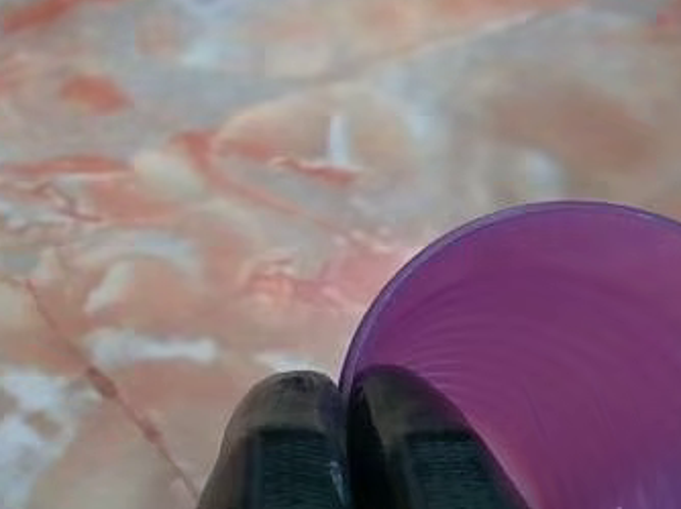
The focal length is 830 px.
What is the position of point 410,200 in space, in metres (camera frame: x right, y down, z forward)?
(0.024, -0.018, 0.293)

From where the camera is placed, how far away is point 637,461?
0.143 m

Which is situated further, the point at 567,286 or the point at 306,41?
the point at 306,41

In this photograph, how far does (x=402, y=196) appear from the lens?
0.965 feet

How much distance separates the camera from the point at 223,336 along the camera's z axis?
0.241 metres

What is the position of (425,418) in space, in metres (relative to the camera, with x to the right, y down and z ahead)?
(0.008, 0.015, 0.077)

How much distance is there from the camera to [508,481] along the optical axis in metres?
0.070

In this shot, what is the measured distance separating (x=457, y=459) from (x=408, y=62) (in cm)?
29.4

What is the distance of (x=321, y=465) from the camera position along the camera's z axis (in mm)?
69

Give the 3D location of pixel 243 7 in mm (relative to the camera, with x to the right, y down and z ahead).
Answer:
(-42, -104, 359)

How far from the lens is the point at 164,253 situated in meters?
0.259

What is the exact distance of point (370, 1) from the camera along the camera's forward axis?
1.232 ft

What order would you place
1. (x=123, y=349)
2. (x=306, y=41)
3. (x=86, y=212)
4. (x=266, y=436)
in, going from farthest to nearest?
(x=306, y=41)
(x=86, y=212)
(x=123, y=349)
(x=266, y=436)

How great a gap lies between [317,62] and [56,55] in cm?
10.2

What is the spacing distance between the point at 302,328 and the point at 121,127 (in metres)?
0.107

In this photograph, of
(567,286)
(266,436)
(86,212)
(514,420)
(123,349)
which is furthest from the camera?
(86,212)

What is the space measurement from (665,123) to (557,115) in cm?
4.5

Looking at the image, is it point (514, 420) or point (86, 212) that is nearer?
point (514, 420)

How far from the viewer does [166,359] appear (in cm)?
23.3

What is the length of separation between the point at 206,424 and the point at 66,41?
182 millimetres

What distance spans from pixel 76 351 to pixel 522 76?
21.7 centimetres

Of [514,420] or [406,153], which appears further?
[406,153]

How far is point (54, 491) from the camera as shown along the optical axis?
200mm
